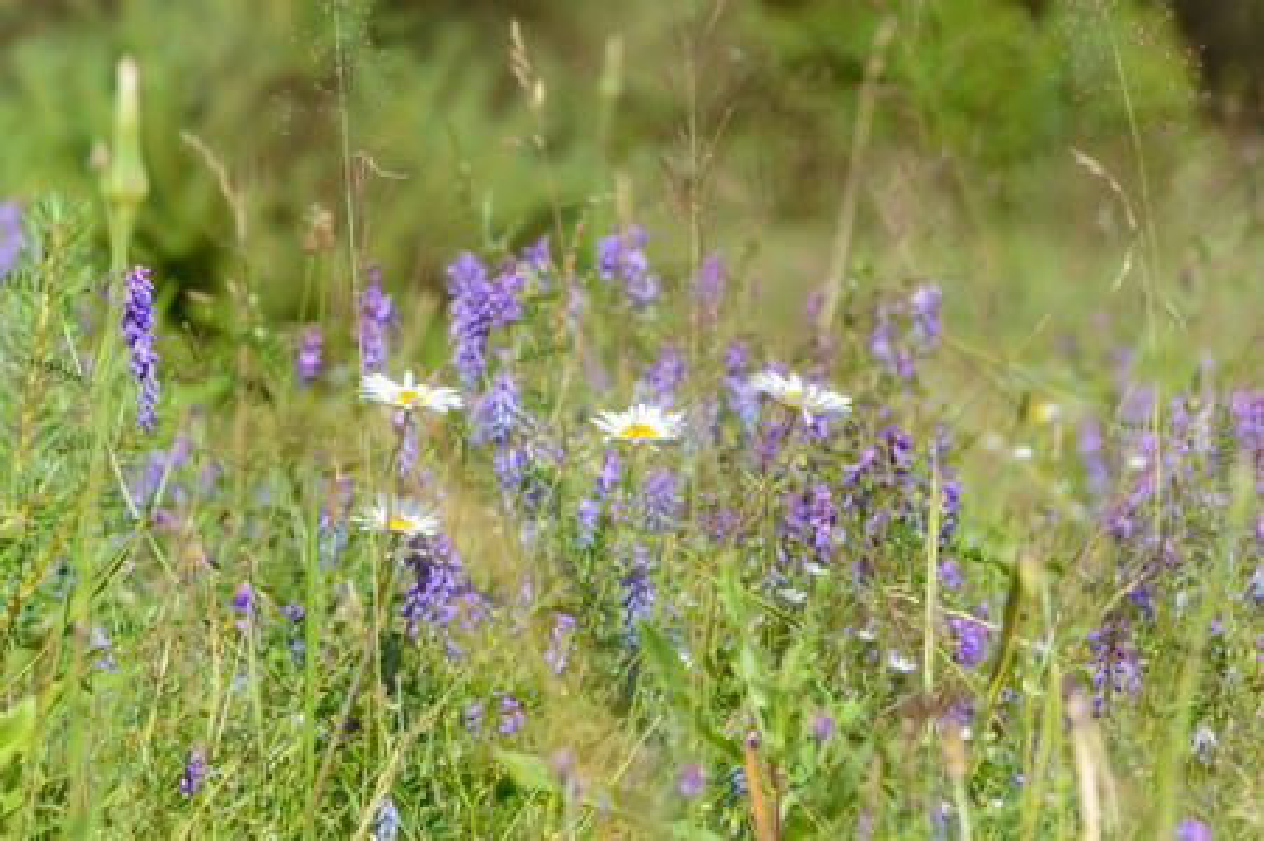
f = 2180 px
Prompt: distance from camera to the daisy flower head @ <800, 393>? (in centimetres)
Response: 98.4cm

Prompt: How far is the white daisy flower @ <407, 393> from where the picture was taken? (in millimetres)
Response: 968mm

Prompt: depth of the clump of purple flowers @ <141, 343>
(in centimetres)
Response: 92.4cm

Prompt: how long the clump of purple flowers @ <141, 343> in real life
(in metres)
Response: 0.071m

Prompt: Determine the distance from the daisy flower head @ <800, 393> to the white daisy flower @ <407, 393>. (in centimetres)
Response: 17.6cm

